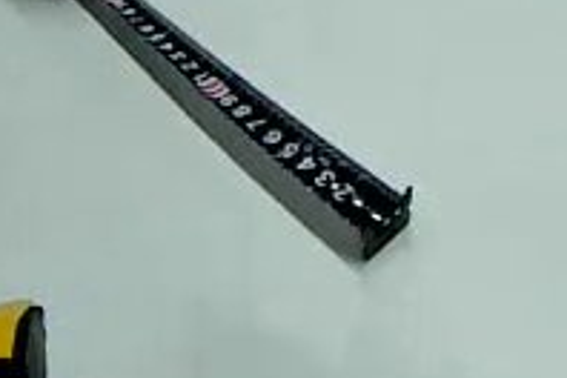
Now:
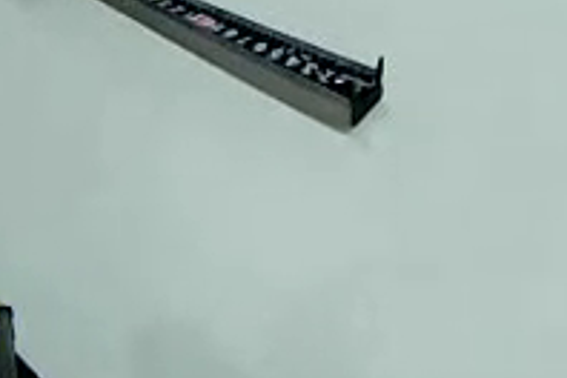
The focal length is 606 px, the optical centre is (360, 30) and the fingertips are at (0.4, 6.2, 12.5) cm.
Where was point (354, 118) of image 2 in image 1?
[367, 253]
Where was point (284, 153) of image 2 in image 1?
[281, 280]
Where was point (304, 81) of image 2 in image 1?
[316, 195]
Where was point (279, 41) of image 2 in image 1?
[296, 133]
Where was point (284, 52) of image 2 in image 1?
[300, 150]
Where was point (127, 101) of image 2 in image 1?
[125, 168]
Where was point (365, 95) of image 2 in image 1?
[381, 231]
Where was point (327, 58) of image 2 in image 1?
[348, 168]
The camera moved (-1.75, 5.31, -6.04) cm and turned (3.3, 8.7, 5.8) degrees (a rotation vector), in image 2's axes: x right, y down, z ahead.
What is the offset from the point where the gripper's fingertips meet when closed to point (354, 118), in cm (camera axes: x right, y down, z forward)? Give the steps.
Same point in image 1: (367, 253)
Lens distortion: small
Corrected for the turn = (367, 253) rotated by (-3.3, -8.7, -5.8) degrees = (299, 298)
Disparity in y = 298 - 118 = 180 px
Pixels from centre = 298 - 30 = 268 px
Depth = (focal length · move down - pixels from centre · move ahead) / disparity = (606 · 5.31 - 268 · (-6.04)) / 180 = (3217.86 - (-1618.72)) / 180 = 4836.58 / 180 = 26.9 cm
Right of the camera = (x - centre x) · depth / focal length = (354 - 360) · 26.9 / 606 = -0.3 cm
Down from the camera = (y - centre y) · depth / focal length = (118 - 30) · 26.9 / 606 = 3.9 cm
From the fingertips = (right, down, depth) - fingertips = (-0.3, 3.9, 26.9) - (0.4, 6.2, 12.5) = (-0.7, -2.3, 14.4) cm
Between the fingers? no
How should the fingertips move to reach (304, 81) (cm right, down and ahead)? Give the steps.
Same point in image 1: (316, 195)
Lens distortion: small
Corrected for the turn = (316, 195) rotated by (-3.3, -8.7, -5.8) degrees = (240, 246)
Disparity in y = 246 - 81 = 165 px
Pixels from centre = 246 - 30 = 216 px
Depth = (focal length · move down - pixels from centre · move ahead) / disparity = (606 · 5.31 - 216 · (-6.04)) / 165 = (3217.86 - (-1304.64)) / 165 = 4522.5 / 165 = 27.4 cm
Right of the camera = (x - centre x) · depth / focal length = (304 - 360) · 27.4 / 606 = -2.5 cm
Down from the camera = (y - centre y) · depth / focal length = (81 - 30) · 27.4 / 606 = 2.3 cm
From the fingertips = (right, down, depth) - fingertips = (-2.5, 2.3, 27.4) - (0.4, 6.2, 12.5) = (-2.9, -3.9, 14.9) cm
Between the fingers? no
